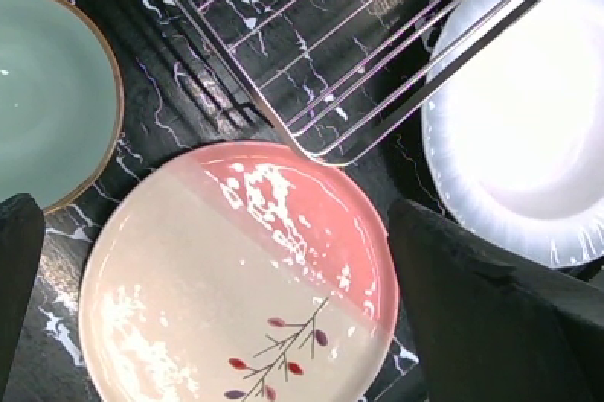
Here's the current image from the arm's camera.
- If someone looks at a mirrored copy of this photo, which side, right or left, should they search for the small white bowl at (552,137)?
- Left
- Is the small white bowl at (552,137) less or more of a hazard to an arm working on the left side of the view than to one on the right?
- Less
